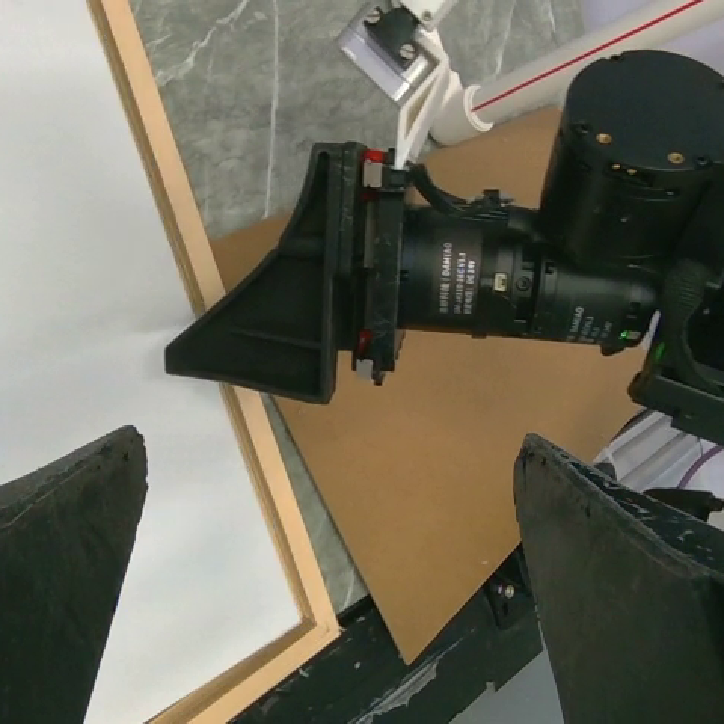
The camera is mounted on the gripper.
Looking down the gripper's axis, the fingertips are behind the brown backing board at x=412, y=441 by 17 centimetres.
The TCP must translate sideways to align with the brown backing board at x=412, y=441, by 4 centimetres to the right.
